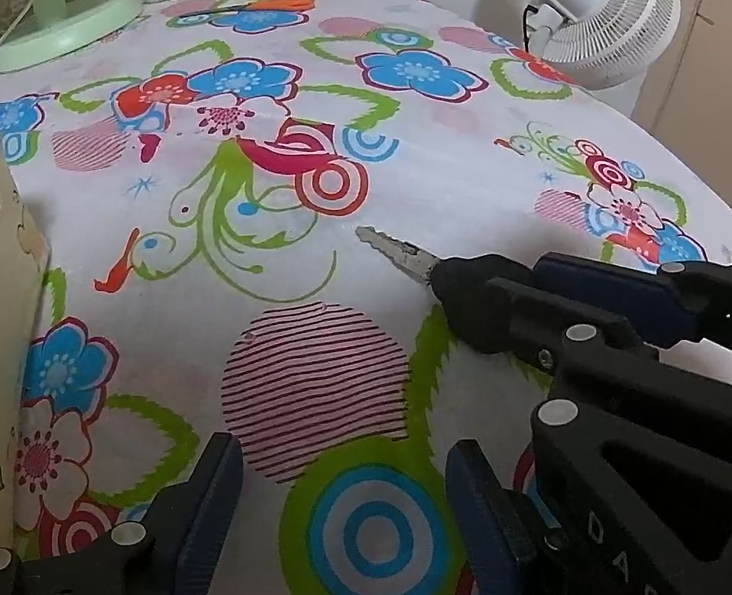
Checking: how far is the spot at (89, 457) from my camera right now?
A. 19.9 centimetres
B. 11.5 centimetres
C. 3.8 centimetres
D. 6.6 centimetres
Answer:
B.
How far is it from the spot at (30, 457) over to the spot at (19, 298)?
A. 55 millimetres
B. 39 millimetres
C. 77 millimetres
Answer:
A.
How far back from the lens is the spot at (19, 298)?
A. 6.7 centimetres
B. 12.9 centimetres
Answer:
B.
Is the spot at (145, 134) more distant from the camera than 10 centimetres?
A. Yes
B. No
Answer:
A.
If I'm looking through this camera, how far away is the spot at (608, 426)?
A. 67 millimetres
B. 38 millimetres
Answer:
A.
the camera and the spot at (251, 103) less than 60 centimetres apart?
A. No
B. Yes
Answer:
B.
